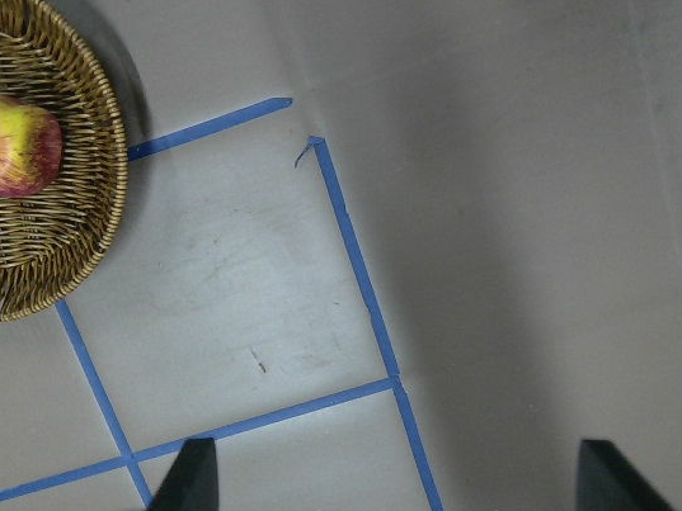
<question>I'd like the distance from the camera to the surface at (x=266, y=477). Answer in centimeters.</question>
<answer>50.2</answer>
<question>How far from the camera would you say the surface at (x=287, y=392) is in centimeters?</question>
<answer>48.4</answer>
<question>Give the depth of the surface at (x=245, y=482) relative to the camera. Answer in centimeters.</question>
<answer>50.4</answer>
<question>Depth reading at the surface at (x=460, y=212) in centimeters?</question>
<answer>44.5</answer>
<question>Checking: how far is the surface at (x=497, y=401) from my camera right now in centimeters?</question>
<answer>48.0</answer>
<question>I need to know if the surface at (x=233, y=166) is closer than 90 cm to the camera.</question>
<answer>yes</answer>
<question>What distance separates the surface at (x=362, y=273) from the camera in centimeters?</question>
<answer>45.8</answer>
